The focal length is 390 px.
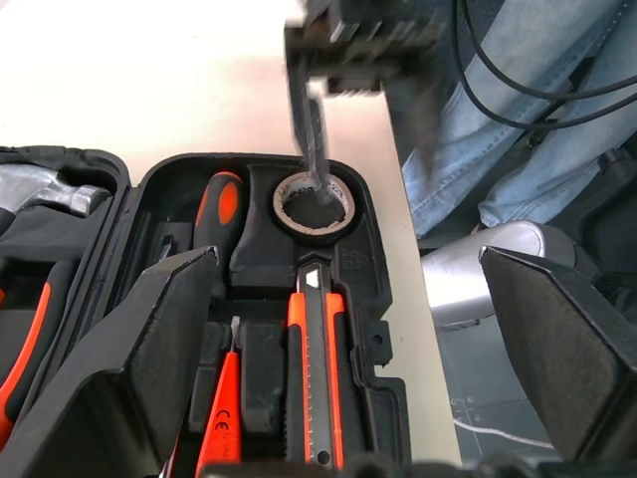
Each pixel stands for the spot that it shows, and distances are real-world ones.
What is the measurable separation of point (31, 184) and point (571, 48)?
2.833 feet

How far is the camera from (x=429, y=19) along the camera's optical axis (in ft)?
0.55

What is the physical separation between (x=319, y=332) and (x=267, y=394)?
0.04 m

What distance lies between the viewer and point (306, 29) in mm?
182

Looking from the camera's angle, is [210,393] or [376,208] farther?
[376,208]

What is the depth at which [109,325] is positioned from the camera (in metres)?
0.07

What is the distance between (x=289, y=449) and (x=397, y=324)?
93mm

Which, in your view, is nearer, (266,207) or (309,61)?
(309,61)

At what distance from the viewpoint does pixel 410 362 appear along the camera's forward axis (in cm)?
21.2

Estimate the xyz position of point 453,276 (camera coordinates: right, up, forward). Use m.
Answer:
(0.152, -0.040, 0.448)

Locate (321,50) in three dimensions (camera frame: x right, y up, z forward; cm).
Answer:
(0.1, 9.1, 18.8)

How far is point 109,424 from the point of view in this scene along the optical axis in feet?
0.20

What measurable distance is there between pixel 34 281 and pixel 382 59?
0.22 meters

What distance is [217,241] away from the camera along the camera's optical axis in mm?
217

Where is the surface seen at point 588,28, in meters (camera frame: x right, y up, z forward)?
(0.460, 0.364, 0.668)

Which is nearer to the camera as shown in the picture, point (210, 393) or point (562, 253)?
point (210, 393)

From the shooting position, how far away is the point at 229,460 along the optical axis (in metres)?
0.16

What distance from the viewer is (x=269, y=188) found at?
24.4 cm

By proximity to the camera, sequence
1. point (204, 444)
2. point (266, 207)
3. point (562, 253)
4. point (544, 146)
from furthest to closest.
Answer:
point (544, 146) → point (562, 253) → point (266, 207) → point (204, 444)

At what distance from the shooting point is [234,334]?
0.19m

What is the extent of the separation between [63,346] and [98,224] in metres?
0.07

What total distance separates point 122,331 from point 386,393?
0.14 meters

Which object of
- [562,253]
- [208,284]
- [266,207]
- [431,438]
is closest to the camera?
[208,284]
